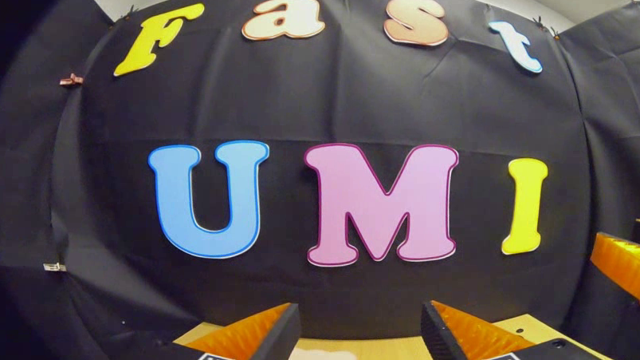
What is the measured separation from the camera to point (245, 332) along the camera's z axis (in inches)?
3.83

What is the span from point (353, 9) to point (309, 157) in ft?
1.73

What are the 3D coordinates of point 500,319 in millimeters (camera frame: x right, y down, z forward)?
(530, 490, 518)

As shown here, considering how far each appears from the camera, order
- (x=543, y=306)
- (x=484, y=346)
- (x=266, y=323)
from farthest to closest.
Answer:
1. (x=543, y=306)
2. (x=266, y=323)
3. (x=484, y=346)

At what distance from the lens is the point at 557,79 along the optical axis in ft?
1.64

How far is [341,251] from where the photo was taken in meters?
0.56

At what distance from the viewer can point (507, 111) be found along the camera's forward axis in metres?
0.53

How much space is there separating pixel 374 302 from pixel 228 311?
0.42 m

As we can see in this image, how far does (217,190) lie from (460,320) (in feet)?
1.91

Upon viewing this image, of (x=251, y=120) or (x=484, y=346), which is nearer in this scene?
(x=484, y=346)

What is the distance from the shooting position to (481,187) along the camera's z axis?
52.9 cm

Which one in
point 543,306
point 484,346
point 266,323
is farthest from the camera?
point 543,306

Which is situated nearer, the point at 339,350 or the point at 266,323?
the point at 266,323

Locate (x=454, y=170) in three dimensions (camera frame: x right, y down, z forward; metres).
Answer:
(0.315, -0.028, 0.539)

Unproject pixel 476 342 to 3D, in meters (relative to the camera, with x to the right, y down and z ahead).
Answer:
(0.060, 0.076, 0.069)

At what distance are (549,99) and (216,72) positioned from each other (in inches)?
38.69

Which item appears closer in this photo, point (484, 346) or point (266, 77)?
point (484, 346)

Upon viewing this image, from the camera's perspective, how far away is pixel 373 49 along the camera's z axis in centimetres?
58.0

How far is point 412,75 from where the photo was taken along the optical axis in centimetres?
56.7

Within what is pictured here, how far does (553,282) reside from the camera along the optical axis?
0.49 meters

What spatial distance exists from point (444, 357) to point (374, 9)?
2.790 ft

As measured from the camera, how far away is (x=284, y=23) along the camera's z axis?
0.61m

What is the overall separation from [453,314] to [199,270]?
678 mm
